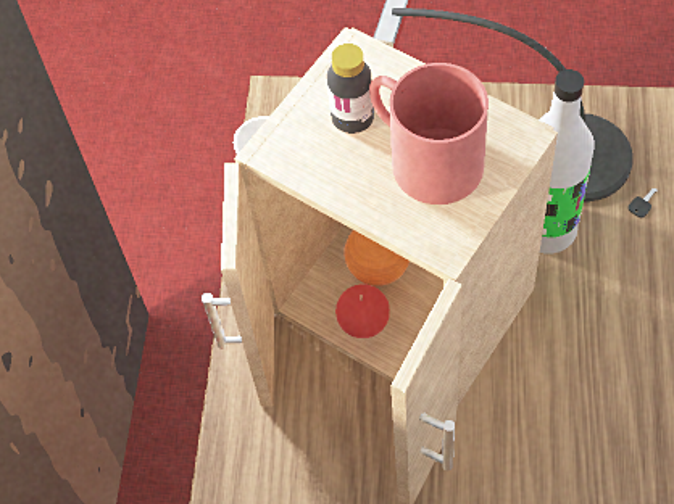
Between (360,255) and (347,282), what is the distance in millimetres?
67

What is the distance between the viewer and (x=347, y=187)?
3.939ft

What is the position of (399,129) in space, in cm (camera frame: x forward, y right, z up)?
(110.9, 5.5, 10.9)

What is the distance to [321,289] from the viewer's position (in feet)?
4.953

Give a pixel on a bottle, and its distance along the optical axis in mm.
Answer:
[350, 89], 1170 mm

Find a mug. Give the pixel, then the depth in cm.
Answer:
(436,116), 120.6 cm

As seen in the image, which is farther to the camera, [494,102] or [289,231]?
[289,231]

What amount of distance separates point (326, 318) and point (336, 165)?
12.62 inches

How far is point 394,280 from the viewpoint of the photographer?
148.2 centimetres

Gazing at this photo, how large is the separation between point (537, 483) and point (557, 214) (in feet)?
1.001

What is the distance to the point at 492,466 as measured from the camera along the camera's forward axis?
4.603ft

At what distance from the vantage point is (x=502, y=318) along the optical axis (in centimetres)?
142.1

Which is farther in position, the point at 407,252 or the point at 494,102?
the point at 494,102

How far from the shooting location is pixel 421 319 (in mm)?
1482

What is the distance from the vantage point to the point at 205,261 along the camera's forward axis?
2.441m

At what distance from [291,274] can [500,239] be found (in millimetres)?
333

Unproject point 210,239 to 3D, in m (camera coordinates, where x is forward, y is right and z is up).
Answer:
(2.465, -0.246, 0.026)

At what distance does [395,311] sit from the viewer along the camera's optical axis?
1489 mm
